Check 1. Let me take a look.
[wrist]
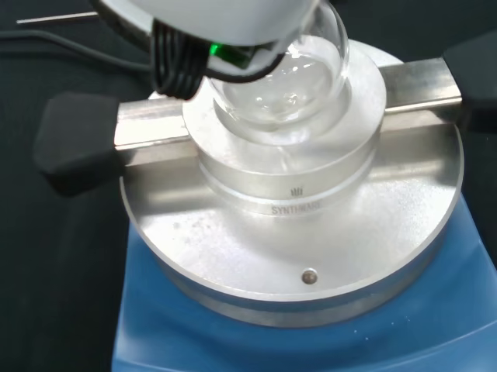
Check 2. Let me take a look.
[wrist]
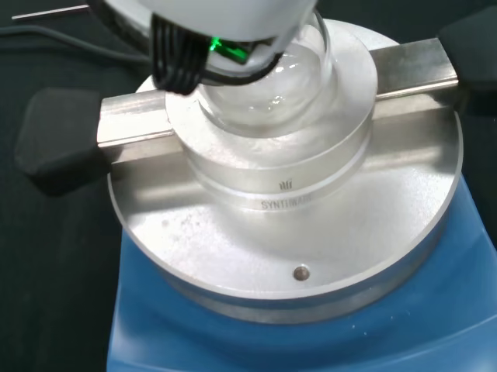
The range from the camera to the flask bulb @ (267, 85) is 15.4 cm.
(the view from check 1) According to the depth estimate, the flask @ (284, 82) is 16.4 cm from the camera.
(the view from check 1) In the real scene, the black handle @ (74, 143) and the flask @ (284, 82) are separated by 8.4 cm, point to point.
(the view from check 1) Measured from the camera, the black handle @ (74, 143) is 18.3 cm away.
